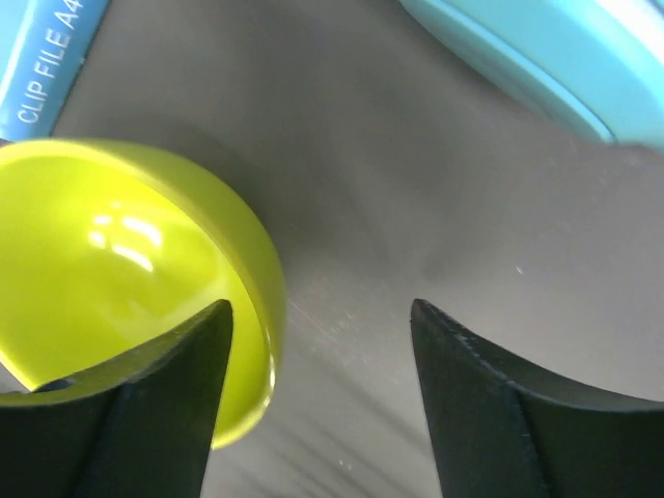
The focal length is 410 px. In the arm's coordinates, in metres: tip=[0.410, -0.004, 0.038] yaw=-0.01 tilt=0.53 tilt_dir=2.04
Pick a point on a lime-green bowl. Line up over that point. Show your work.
Lime-green bowl: at (122, 238)
Where the gripper would land: (335, 282)
Gap right in the image ≈ -0.081 m
Gap up in the image ≈ 0.019 m
Image right, in the arm's axes = (cos(yaw), sin(yaw)) = (cos(-0.01), sin(-0.01)) = (1.000, -0.010)
Image up, in the arm's axes = (-sin(yaw), cos(yaw)) = (0.010, 1.000)
Move = gap right * image right + gap up * image up = -0.081 * (1.000, -0.010) + 0.019 * (0.010, 1.000) = (-0.081, 0.020) m
Target = tip + move = (0.410, -0.004) + (-0.081, 0.020) = (0.329, 0.016) m
Distance to move = sqrt((-0.081)^2 + 0.020^2) = 0.083 m
Lined up already (within 0.02 m)? 0.083 >= 0.02, so no
